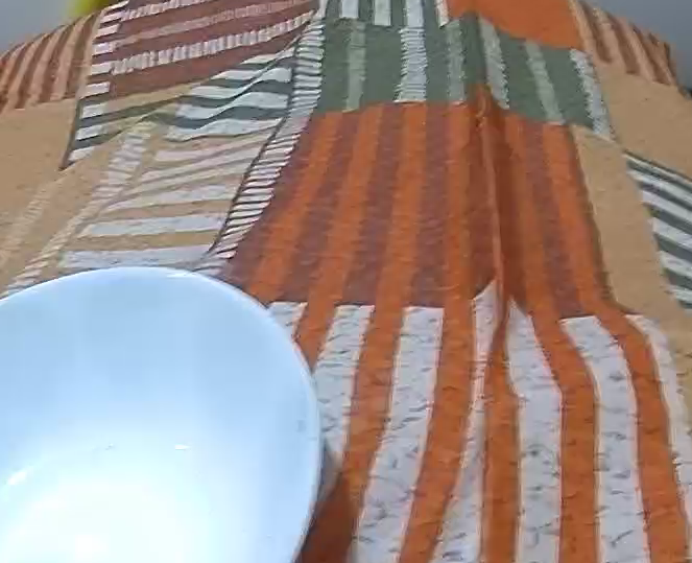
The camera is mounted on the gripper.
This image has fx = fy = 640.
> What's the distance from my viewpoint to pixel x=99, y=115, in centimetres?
Pixel x=99, y=115 sits about 49 centimetres away.
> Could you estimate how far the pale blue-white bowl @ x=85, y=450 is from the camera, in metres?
Looks like 0.18 metres.
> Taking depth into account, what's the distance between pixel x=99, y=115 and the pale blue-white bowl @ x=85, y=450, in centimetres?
Around 39 centimetres, point to point.
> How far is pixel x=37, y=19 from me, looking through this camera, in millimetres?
Roughly 1192 millimetres.
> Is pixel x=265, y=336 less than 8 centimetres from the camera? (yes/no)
no
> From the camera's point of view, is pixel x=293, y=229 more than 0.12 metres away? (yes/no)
yes
